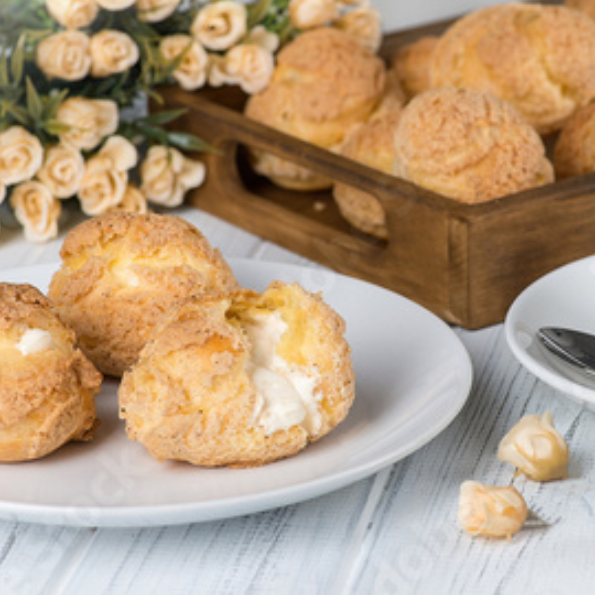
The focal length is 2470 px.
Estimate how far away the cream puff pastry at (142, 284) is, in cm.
89.6
